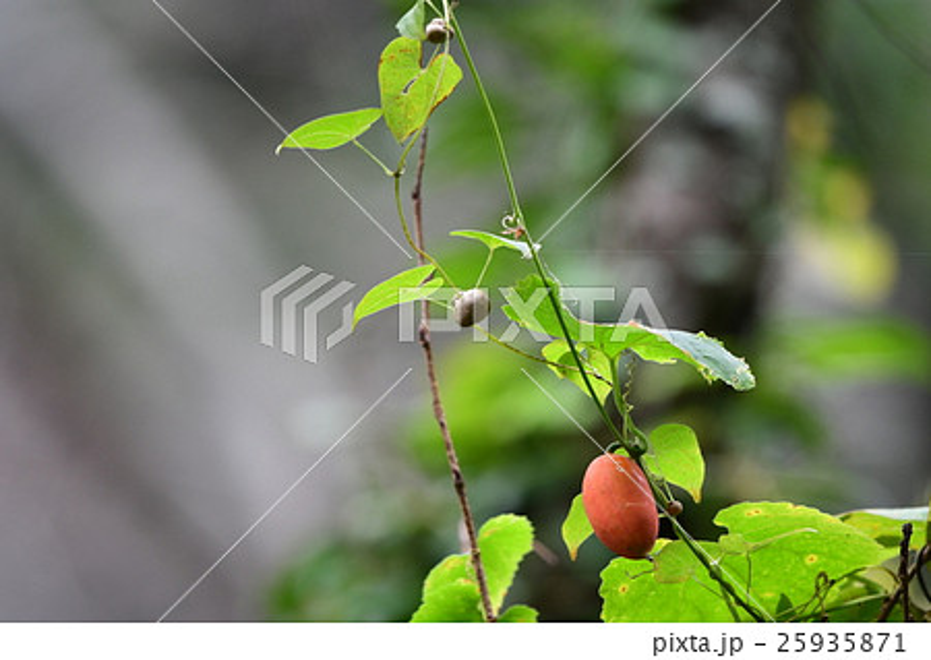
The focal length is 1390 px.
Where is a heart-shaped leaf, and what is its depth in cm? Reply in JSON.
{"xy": [412, 85], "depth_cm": 63.8}
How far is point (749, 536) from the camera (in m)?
0.64
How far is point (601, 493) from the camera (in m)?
0.61
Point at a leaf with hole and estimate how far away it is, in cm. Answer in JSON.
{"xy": [632, 338], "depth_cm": 59.6}
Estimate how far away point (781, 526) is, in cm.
63.0
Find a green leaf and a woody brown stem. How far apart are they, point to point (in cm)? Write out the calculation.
Green leaf: at (747, 561), depth ≈ 62.9 cm
Woody brown stem: at (437, 398), depth ≈ 65.6 cm
Difference across the image ≈ 15.8 cm
Depth difference = 65.6 - 62.9 = 2.7 cm
Distance = √(difference across the image² + depth difference²) = √(15.8² + 2.7²) = 16.0 cm
